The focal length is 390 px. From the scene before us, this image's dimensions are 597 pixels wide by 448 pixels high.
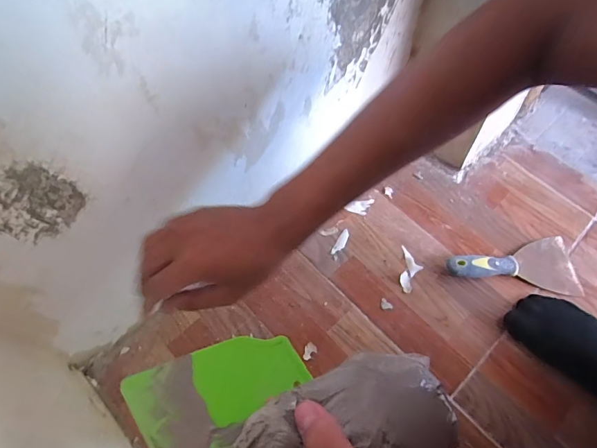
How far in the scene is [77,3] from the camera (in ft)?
0.842

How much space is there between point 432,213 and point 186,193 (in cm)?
39.8

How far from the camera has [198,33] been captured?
322 millimetres

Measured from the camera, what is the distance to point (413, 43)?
0.564m

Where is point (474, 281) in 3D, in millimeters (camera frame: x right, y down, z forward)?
(265, 86, 566)

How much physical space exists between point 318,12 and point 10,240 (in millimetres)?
351

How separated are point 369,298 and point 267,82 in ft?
1.071

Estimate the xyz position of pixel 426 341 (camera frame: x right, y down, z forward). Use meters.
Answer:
(0.179, 0.164, 0.527)

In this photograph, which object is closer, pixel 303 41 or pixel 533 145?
pixel 303 41

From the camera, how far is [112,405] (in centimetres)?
49.4

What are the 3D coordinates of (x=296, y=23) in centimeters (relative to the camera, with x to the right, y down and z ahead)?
(-0.1, -19.7, 39.1)

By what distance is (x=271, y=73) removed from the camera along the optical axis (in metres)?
0.411

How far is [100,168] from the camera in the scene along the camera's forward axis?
0.345 m

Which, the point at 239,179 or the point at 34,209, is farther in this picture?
the point at 239,179

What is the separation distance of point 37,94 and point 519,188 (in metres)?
0.681

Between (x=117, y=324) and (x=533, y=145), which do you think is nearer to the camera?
(x=117, y=324)

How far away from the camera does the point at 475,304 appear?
55.3 centimetres

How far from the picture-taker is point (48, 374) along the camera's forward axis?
1.438 feet

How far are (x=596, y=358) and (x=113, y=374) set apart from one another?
0.631 meters

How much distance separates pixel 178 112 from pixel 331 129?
0.250m

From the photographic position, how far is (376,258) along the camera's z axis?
1.952ft

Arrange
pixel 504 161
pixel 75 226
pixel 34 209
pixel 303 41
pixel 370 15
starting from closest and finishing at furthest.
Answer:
pixel 34 209 → pixel 75 226 → pixel 303 41 → pixel 370 15 → pixel 504 161

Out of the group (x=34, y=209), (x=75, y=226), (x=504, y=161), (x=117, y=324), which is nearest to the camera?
(x=34, y=209)
